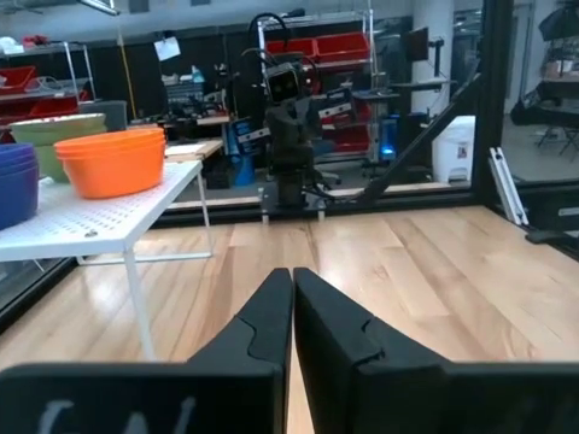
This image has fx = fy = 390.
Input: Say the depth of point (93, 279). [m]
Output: 0.568
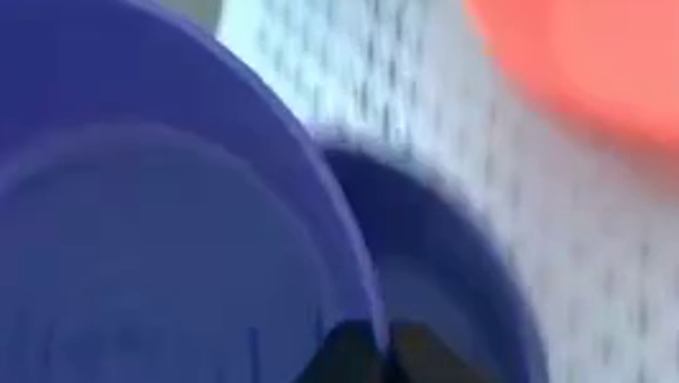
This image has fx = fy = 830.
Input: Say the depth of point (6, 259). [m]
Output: 0.149
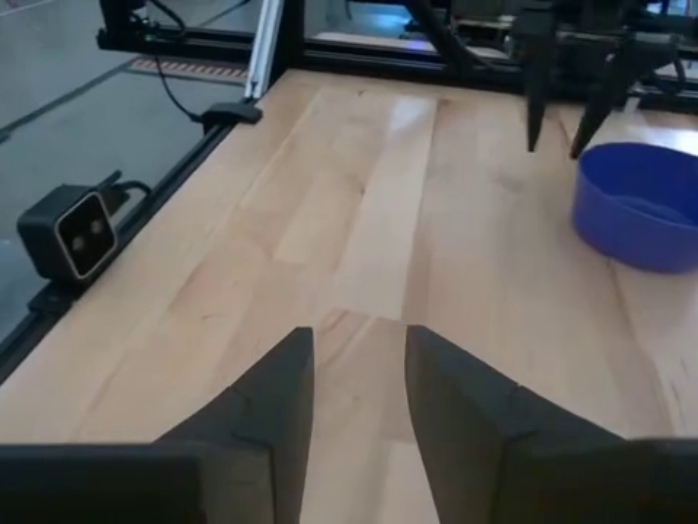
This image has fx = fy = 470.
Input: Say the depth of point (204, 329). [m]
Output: 0.269
